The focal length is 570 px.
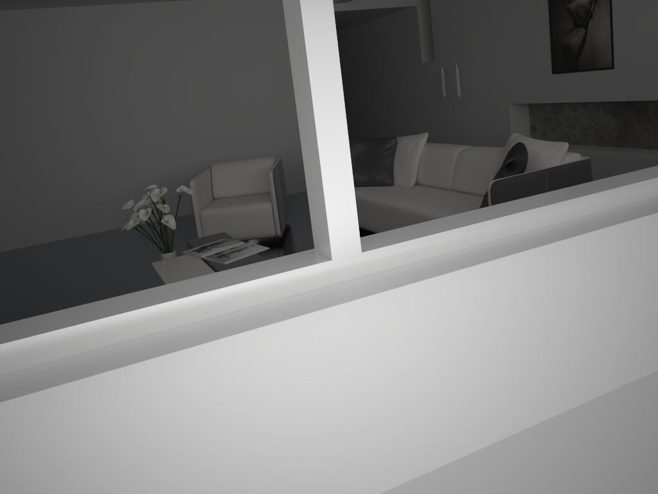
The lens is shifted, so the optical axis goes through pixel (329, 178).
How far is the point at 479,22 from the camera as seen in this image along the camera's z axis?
675cm

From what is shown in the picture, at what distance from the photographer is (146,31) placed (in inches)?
255

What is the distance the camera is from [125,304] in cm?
122

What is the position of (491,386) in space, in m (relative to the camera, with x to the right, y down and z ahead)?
(0.58, 0.74, 2.02)

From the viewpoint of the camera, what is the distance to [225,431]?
1626mm

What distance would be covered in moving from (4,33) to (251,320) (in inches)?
236

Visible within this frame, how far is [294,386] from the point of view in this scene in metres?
1.70

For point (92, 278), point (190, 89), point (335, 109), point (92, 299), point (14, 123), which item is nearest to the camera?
point (335, 109)

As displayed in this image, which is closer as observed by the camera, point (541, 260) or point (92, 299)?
point (541, 260)

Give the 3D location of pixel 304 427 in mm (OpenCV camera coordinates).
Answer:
(-74, 758, 1729)

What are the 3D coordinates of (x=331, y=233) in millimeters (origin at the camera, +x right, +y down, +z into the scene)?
(7, 130, 1347)

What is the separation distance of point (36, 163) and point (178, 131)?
1563 millimetres

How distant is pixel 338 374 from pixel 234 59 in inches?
223

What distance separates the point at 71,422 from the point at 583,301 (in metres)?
1.79

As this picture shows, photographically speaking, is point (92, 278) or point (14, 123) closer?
point (92, 278)

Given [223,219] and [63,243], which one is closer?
[223,219]

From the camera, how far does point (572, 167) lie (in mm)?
3658

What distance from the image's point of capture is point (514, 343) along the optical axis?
6.69 feet

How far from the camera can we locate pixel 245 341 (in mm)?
1622

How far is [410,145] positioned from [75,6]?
396 centimetres

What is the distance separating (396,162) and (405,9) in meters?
3.73

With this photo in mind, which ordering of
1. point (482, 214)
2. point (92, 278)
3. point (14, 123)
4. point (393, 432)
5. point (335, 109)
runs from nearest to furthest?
point (335, 109) → point (482, 214) → point (393, 432) → point (92, 278) → point (14, 123)

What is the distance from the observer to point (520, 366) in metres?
2.06
